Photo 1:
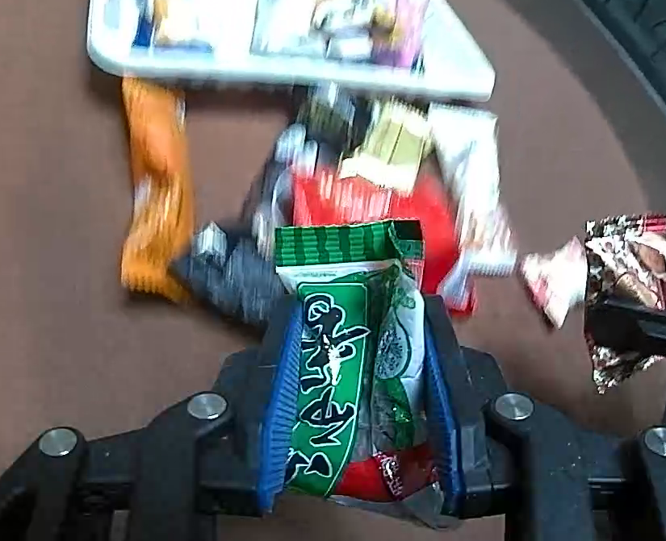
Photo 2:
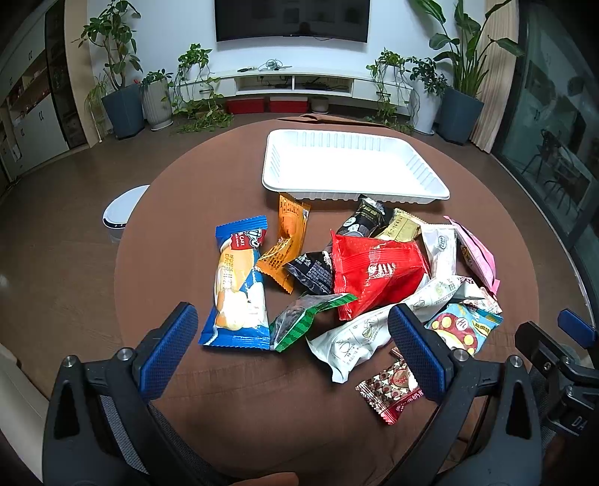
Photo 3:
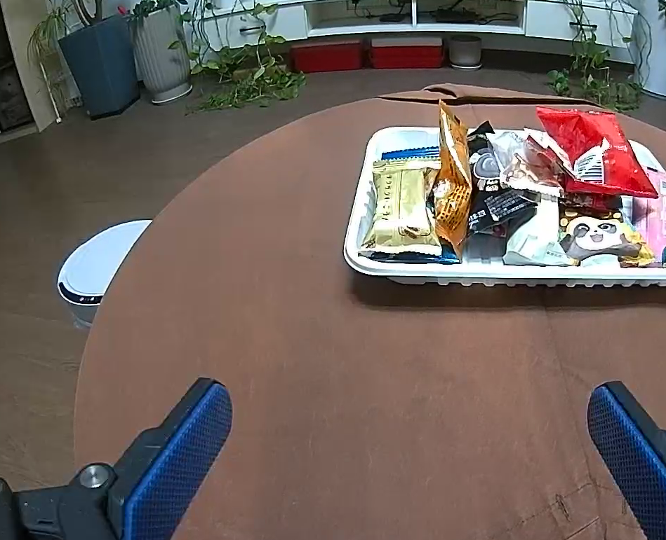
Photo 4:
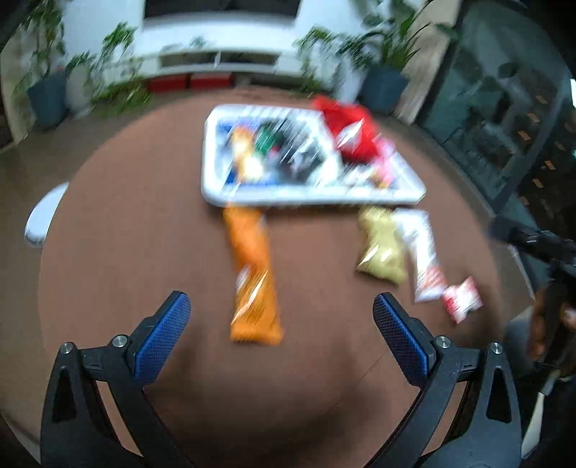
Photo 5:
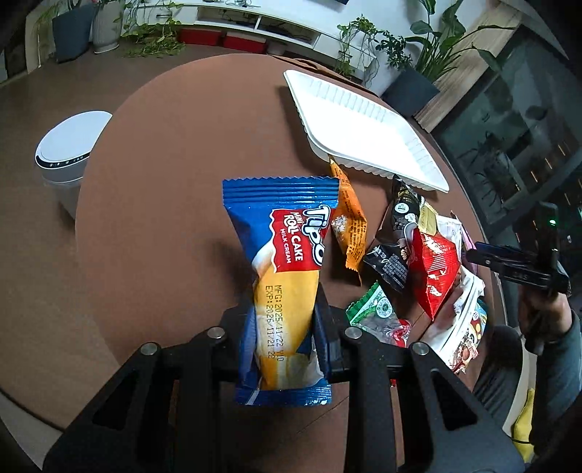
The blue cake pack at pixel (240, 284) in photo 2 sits 0.208 m from the camera.
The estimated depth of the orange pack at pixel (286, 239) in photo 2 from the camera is 0.241 m.
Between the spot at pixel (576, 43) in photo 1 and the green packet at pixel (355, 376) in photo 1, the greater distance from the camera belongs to the spot at pixel (576, 43) in photo 1.
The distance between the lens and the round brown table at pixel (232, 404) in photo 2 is 0.157 m.
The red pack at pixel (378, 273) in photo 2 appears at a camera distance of 0.184 m.
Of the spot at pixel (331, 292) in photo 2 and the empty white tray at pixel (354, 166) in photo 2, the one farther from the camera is the empty white tray at pixel (354, 166) in photo 2.
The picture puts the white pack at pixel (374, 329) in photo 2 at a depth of 0.162 m.
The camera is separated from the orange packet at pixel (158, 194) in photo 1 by 0.235 m.
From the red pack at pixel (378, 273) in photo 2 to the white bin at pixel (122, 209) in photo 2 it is 0.759 m.
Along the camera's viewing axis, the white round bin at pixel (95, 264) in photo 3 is 0.715 m out.
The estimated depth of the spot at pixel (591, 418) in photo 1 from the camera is 0.304 m.
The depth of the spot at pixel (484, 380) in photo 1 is 0.094 m.
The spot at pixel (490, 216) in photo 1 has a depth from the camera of 0.323 m.
